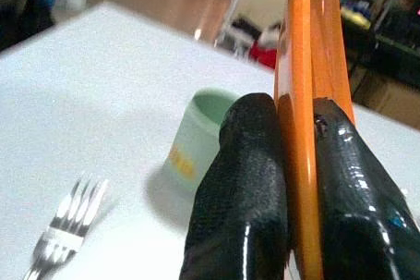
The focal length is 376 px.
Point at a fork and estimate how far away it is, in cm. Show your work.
Pixel: (56, 232)
Opposite edges: (42, 234), (74, 253)
Size in the image = √((74 − 42)² + (253 − 234)²) = 37 px
Real size ≈ 2.8 cm
Distance = focal length × real size / size in the image = 376 × 2.8 / 37 = 28.5 cm
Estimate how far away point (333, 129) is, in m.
0.070
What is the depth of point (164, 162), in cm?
38.6
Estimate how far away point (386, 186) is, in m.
0.061
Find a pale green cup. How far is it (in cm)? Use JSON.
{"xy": [197, 148], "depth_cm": 32.5}
